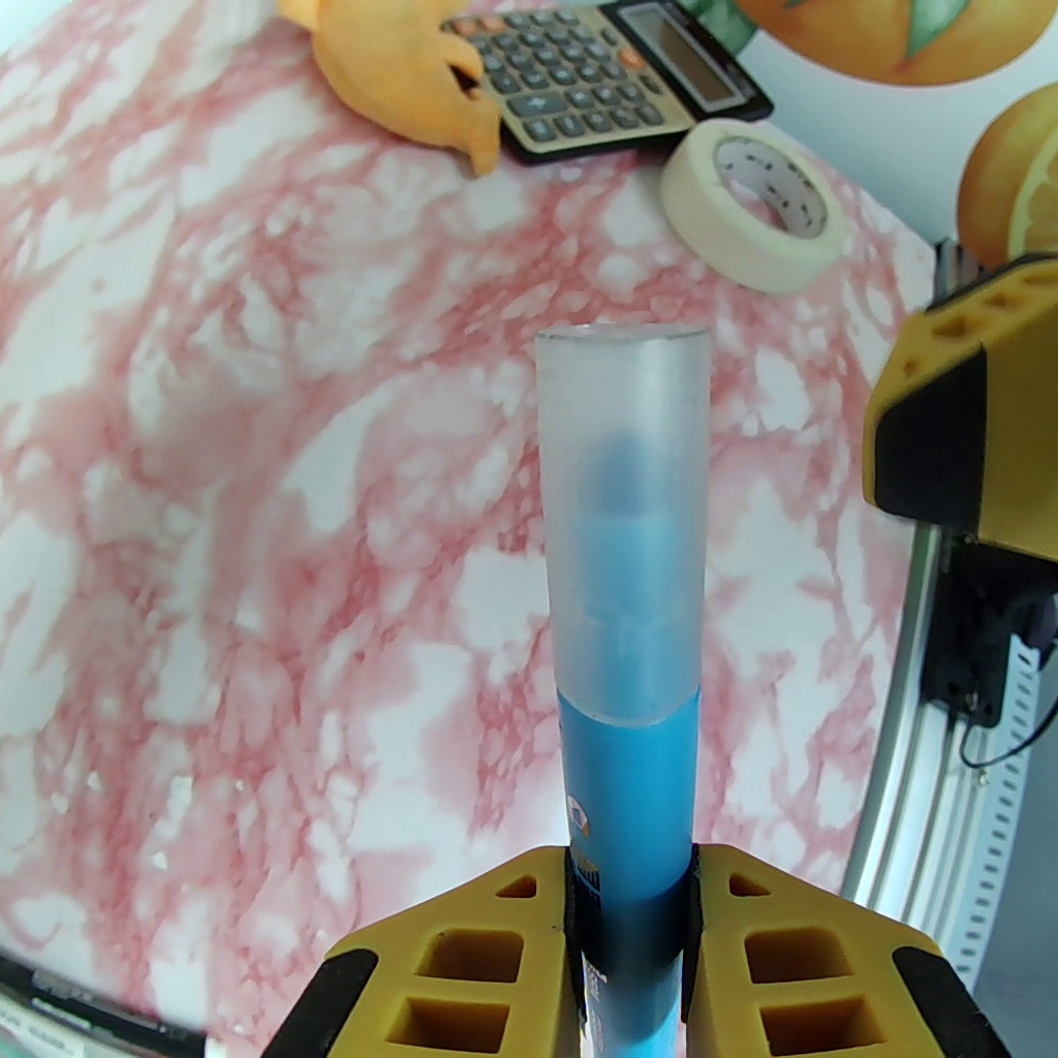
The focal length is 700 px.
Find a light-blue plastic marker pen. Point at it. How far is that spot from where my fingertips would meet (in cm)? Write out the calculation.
Where the fingertips would meet: pixel (594, 852), depth ≈ 9.2 cm
Light-blue plastic marker pen: pixel (623, 395), depth ≈ 5.3 cm
Forward = object depth - fingertip depth = 5.3 - 9.2 = -3.9 cm
Right of the fingertips ≈ 0.5 cm
Down from the fingertips ≈ -5.6 cm
Total distance = √(forward² + right² + down²) = √((-3.9)² + 0.5² + (-5.6)²) = 6.8 cm
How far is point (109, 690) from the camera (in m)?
0.188
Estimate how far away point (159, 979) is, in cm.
16.0
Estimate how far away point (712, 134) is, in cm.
36.1
